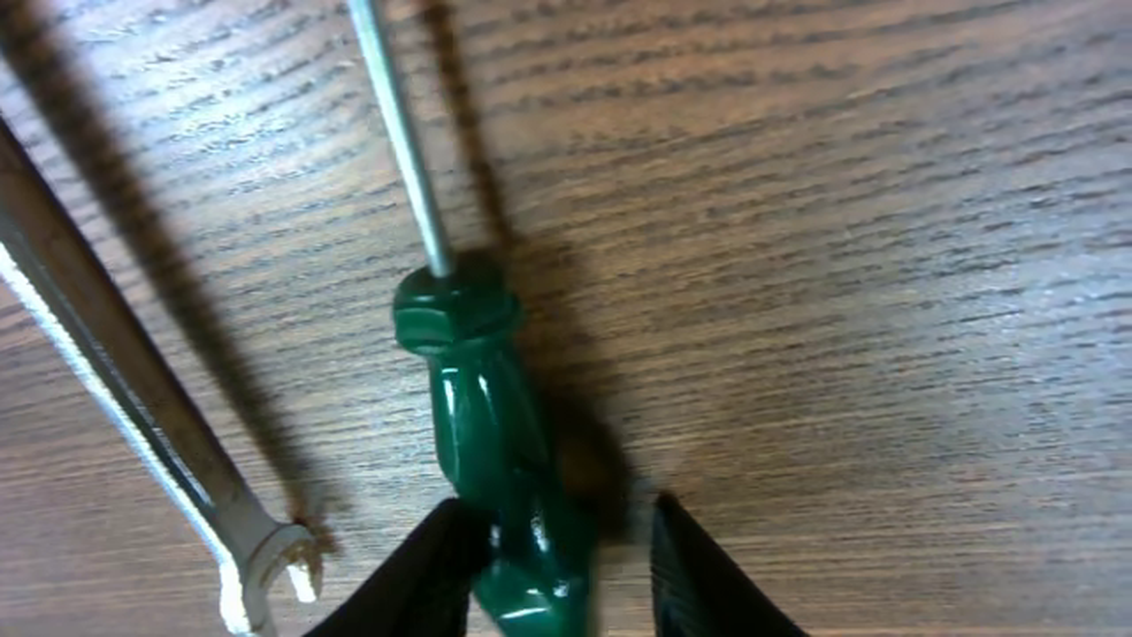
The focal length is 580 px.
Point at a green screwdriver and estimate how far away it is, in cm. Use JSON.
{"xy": [457, 310], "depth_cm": 6.9}
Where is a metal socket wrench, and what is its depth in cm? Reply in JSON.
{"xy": [57, 276], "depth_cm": 7.5}
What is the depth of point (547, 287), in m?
0.079
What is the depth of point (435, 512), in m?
0.085
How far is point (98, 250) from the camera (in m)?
0.086
